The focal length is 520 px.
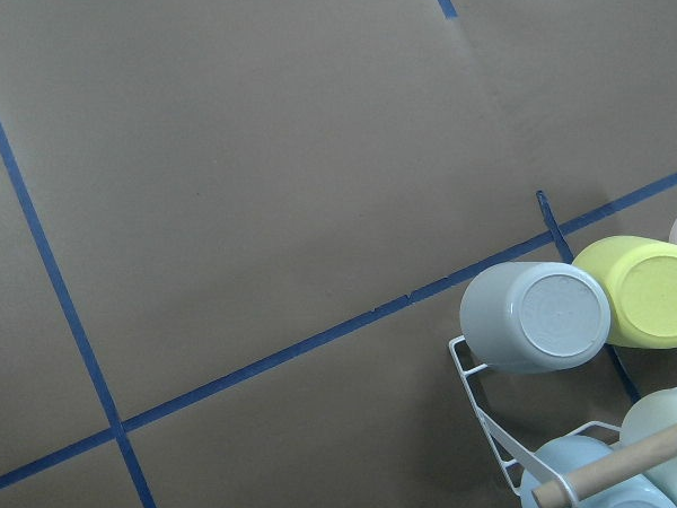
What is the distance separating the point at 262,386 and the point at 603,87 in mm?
385

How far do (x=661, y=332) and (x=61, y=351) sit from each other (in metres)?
0.44

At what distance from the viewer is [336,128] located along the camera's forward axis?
1.483 ft

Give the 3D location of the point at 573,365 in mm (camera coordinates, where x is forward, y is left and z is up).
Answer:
(277, -125, -59)

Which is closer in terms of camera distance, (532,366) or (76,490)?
(532,366)

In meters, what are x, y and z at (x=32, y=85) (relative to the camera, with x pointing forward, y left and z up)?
(0.463, 0.269, 0.148)

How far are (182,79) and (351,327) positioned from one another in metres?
0.26

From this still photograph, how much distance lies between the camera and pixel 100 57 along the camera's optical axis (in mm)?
463

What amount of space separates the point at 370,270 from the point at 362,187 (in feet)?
0.23

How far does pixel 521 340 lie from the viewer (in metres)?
0.28

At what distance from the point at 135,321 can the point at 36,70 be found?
0.782 feet

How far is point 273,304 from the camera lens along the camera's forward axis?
0.44 m

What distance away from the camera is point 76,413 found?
17.37 inches

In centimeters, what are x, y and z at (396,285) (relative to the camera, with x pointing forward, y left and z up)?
(44.1, -4.9, -2.6)

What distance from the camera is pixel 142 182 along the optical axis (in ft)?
1.49

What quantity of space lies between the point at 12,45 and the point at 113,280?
0.23m

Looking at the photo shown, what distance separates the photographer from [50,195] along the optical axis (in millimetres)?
456

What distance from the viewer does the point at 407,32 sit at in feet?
1.50

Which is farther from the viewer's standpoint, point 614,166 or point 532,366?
point 614,166

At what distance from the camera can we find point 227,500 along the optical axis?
433 millimetres

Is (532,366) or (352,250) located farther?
(352,250)
